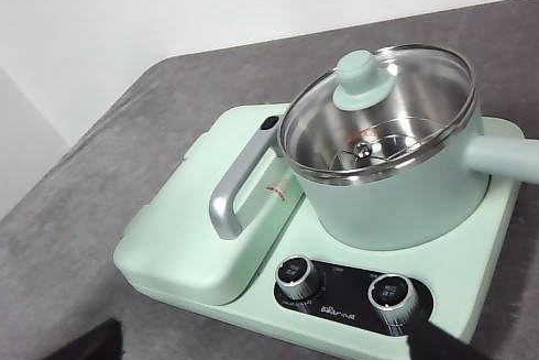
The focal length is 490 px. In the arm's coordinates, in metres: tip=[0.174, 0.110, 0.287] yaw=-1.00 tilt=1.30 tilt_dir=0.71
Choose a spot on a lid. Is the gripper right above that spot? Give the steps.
Lid: at (381, 113)
Going straight down, the gripper lands: below the picture
Offset right in the picture ≈ 0.045 m
Offset up in the picture ≈ 0.280 m
Picture right, in the arm's axes = (cos(yaw), sin(yaw)) = (cos(-1.00), sin(-1.00)) = (0.540, -0.841)
Picture up, in the arm's axes = (-sin(yaw), cos(yaw)) = (0.841, 0.540)
Move = offset right × picture right + offset up × picture up = 0.045 × (0.540, -0.841) + 0.280 × (0.841, 0.540) = (0.260, 0.113) m
Target = tip + move = (0.174, 0.110) + (0.260, 0.113) = (0.434, 0.223) m
Distance to move = √(0.260² + 0.113²) = 0.283 m
Lined up (within 0.02 m)? 0.283 ≥ 0.02, so no
